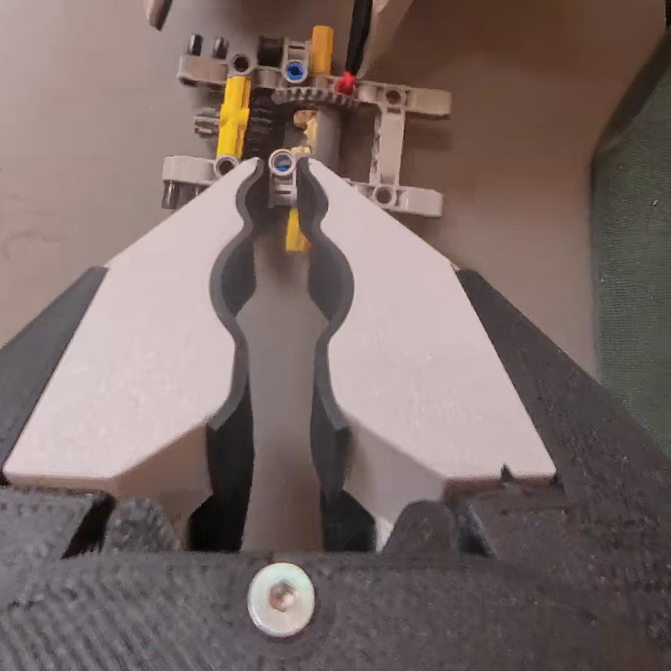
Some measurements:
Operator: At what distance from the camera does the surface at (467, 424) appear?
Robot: 0.076 m
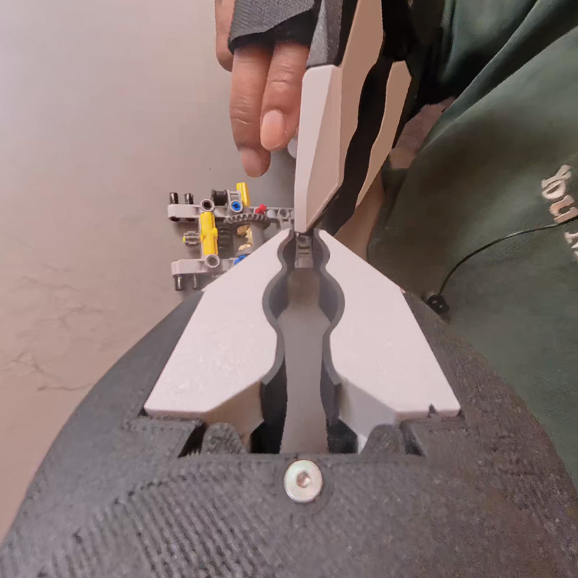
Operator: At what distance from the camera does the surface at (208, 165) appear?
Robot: 0.208 m
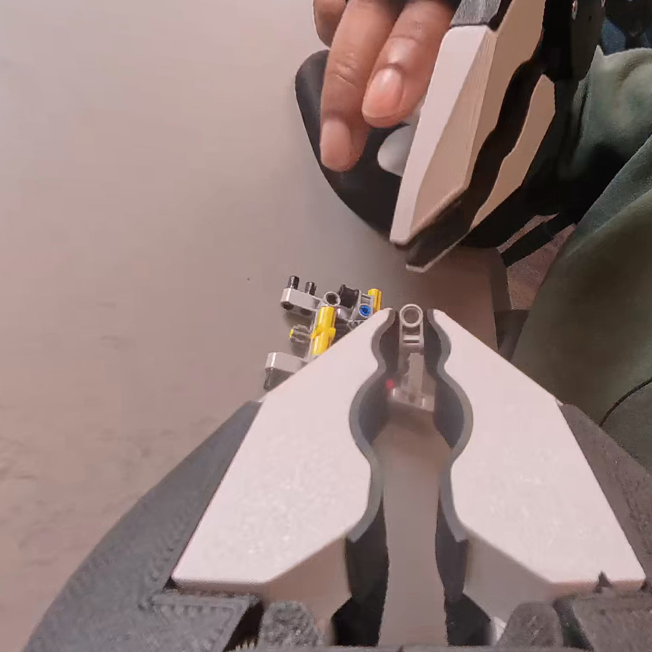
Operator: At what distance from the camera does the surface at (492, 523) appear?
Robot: 0.066 m
